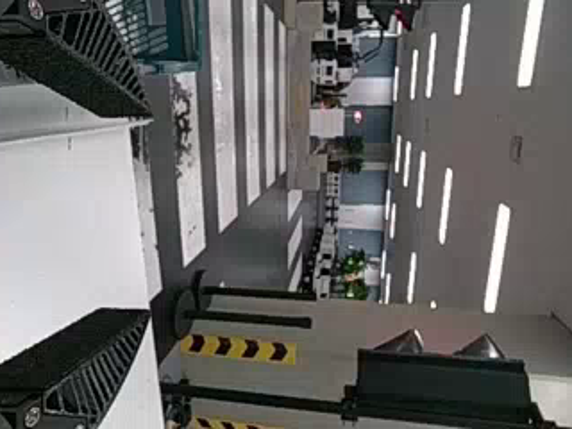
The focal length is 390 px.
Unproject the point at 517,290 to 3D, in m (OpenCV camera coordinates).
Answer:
(2.150, 0.707, 3.568)

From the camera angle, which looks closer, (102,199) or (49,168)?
(49,168)

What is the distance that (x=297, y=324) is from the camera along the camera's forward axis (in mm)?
2454

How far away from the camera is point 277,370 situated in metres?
2.581

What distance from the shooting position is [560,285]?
2.875 metres

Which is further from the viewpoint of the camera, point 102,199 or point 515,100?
point 515,100

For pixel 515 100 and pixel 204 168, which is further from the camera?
pixel 515 100

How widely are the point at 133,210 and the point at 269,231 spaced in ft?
15.830

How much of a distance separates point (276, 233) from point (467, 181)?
2.816 m

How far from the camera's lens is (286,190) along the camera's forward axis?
6.758 meters

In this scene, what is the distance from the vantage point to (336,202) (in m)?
13.886

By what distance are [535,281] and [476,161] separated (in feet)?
7.008

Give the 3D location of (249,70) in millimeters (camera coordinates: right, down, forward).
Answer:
(-381, -1501, 4026)

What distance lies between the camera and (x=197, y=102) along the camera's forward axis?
2.754 metres

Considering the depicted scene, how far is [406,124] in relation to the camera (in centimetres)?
1110.8

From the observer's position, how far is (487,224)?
14.575 feet

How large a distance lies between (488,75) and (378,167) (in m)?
8.838

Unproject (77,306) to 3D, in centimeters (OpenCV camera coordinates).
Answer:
(-27.8, 12.3, 51.7)

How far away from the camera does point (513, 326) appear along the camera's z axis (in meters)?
2.801

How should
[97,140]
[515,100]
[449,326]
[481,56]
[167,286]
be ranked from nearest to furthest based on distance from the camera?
[97,140] < [167,286] < [449,326] < [515,100] < [481,56]

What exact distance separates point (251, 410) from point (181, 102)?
2131 mm

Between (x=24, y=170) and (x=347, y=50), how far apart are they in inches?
378.58

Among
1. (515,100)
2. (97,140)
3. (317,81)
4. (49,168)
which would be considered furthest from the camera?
(317,81)
